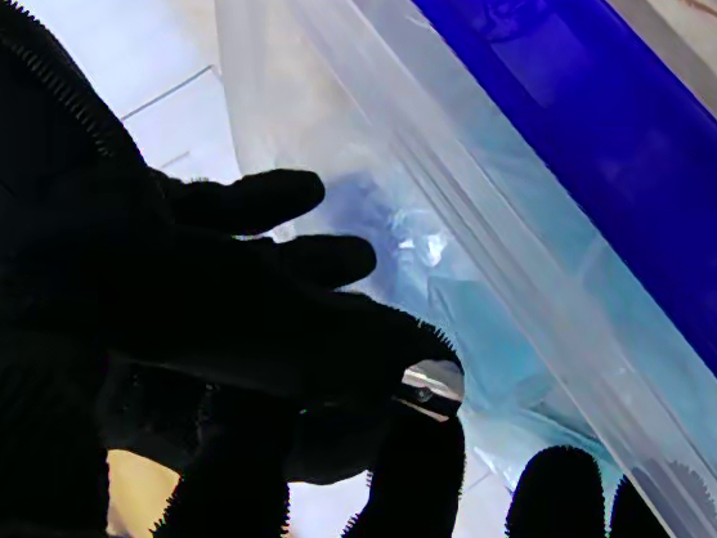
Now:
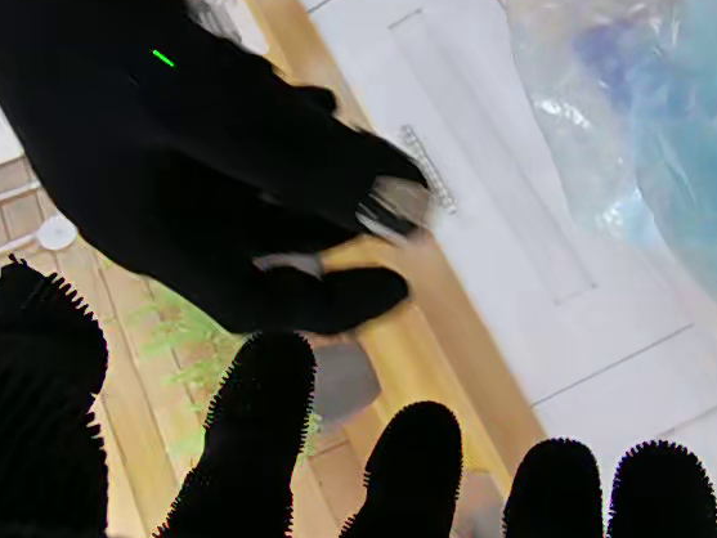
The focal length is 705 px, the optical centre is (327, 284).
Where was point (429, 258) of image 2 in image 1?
hidden
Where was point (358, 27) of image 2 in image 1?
hidden
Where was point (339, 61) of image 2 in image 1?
hidden
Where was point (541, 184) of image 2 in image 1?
hidden
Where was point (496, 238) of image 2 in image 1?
hidden
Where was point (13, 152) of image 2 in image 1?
out of view
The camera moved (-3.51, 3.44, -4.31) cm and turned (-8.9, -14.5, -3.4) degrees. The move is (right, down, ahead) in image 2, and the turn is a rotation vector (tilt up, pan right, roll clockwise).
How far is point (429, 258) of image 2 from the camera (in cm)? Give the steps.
Same point in image 1: hidden, so can't triangulate
Depth ≈ 49.8 cm
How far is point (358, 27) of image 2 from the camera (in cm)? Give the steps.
Same point in image 1: hidden, so can't triangulate
Depth ≈ 55.4 cm
